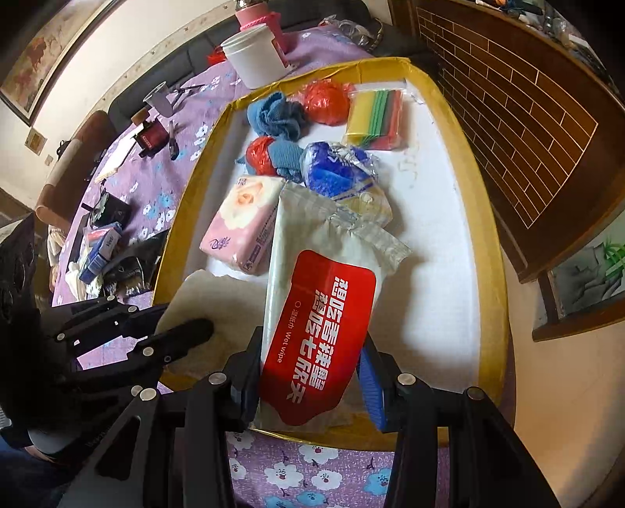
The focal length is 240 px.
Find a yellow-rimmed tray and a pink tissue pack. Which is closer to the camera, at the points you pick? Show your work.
Yellow-rimmed tray: pixel (488, 234), depth ≈ 10.1 cm
Pink tissue pack: pixel (238, 222), depth ≈ 17.6 cm
Depths: 10.1 < 17.6
Closer to the camera: yellow-rimmed tray
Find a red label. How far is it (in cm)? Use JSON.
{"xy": [320, 332], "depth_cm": 9.9}
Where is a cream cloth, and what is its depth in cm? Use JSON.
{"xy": [211, 296], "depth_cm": 14.2}
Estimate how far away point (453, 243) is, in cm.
13.7
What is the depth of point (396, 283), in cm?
14.5
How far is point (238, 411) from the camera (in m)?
0.067
